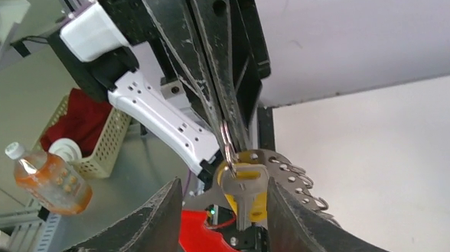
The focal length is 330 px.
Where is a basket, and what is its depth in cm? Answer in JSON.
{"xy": [94, 166], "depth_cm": 75.1}
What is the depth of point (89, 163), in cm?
73.9
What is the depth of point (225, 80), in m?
0.168
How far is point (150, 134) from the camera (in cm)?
84.8
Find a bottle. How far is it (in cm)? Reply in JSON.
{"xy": [47, 176], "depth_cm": 64.5}
